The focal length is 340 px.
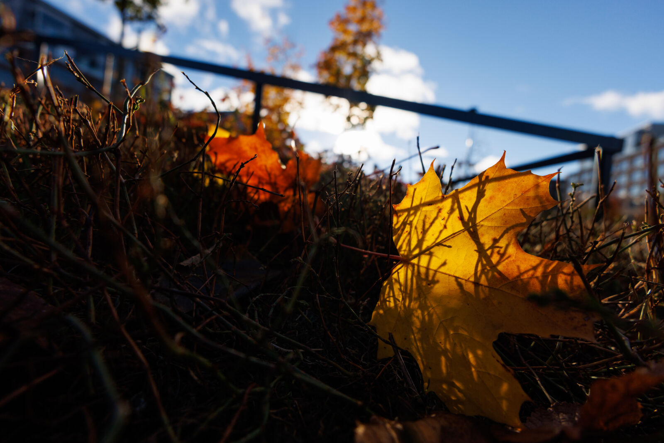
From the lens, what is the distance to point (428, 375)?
644 mm

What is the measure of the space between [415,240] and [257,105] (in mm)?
2103

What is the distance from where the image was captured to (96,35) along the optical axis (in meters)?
27.4

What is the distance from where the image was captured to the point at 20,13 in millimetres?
21375

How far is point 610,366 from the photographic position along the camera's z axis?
0.75m

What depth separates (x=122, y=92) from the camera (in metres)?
3.46

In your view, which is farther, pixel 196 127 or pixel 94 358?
pixel 196 127

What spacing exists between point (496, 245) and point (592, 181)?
7.78ft

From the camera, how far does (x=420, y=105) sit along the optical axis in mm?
2617

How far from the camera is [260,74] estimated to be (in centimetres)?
270

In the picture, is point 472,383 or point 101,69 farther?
point 101,69

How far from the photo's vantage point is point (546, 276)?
2.02 feet

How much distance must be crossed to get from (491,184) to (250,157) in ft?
2.54

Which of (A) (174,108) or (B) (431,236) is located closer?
(B) (431,236)

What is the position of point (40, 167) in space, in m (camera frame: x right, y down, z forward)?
(-0.66, -0.12, 0.76)

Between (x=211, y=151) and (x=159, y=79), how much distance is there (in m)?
1.23

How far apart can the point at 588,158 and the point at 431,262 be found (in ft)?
8.41

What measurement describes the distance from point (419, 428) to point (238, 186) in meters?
0.81

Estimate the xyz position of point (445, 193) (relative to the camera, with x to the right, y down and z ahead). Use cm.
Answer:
(38, -9, 113)

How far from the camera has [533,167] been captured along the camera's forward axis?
283 cm

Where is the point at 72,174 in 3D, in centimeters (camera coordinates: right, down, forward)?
(-62, -11, 81)

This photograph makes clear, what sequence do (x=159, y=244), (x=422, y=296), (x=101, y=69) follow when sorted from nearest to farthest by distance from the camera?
(x=159, y=244) < (x=422, y=296) < (x=101, y=69)

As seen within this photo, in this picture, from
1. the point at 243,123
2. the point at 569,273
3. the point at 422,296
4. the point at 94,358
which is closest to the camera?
the point at 94,358
